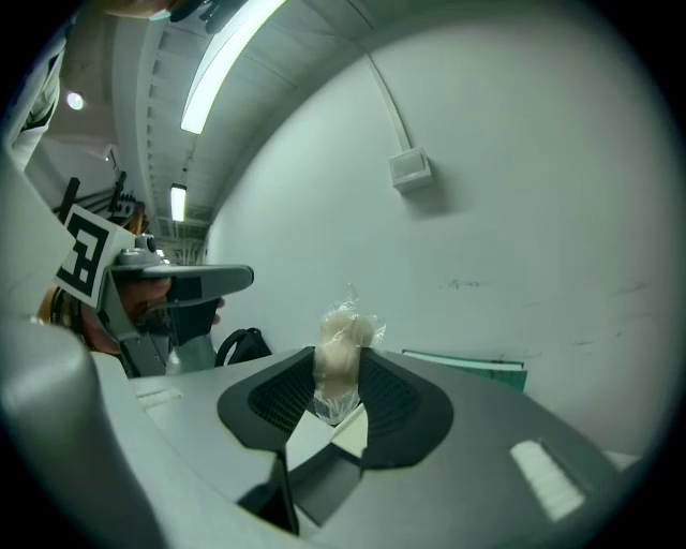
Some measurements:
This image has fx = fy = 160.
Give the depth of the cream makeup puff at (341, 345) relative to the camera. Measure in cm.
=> About 10.6 cm.
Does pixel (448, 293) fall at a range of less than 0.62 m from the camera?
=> Yes.
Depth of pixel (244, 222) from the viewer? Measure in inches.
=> About 40.6 in.
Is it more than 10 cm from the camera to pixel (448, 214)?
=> Yes.
